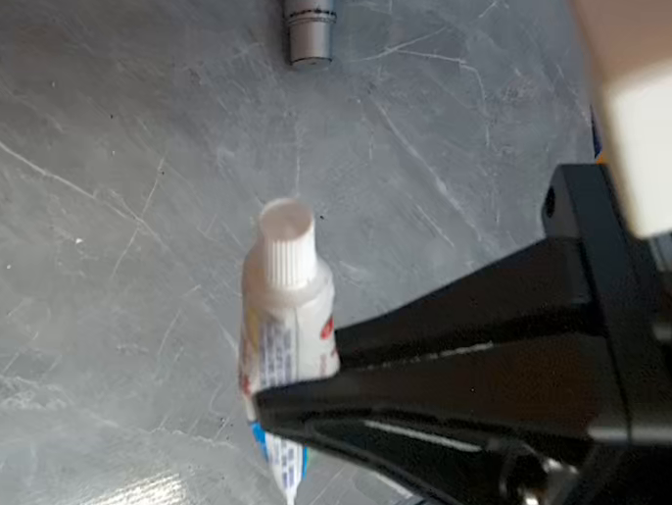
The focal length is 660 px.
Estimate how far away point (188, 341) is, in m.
0.359
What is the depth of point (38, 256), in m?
0.308
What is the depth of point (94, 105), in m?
0.327
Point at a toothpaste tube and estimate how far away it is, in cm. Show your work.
Location: (288, 351)
Endpoints: (239, 353), (336, 353)
Size in the image = 336 - 239 = 97 px
Physical size ~ 2.4 cm
Distance = focal length * physical size / size in the image = 660 * 2.4 / 97 = 16.3 cm
